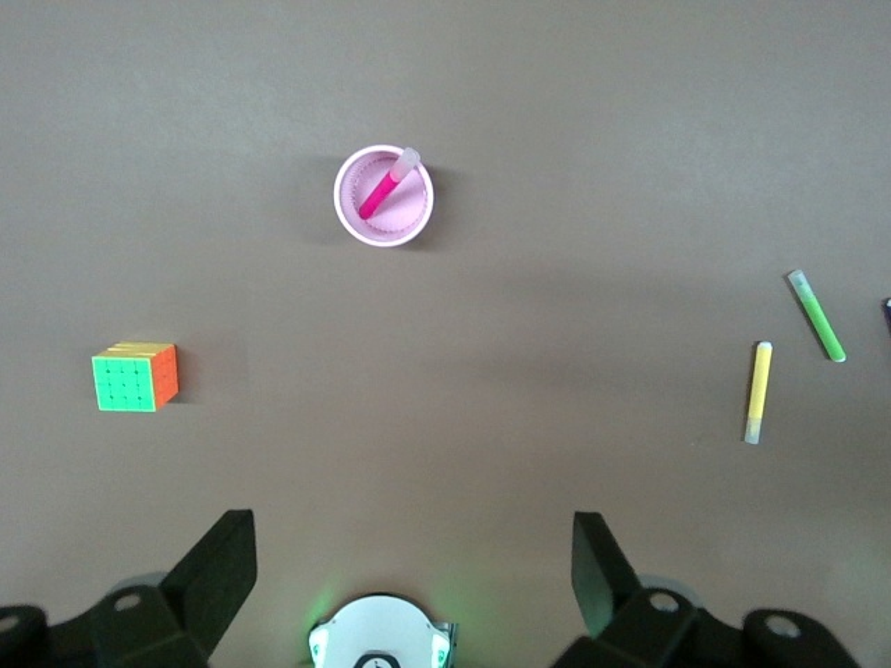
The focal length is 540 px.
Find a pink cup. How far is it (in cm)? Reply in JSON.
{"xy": [400, 219], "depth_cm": 58.4}
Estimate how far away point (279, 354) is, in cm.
62.2
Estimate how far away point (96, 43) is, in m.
0.53
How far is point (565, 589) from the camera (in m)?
0.73
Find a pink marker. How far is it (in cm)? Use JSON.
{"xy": [409, 159], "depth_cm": 47.3}
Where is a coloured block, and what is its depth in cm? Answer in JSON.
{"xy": [134, 375], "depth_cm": 55.9}
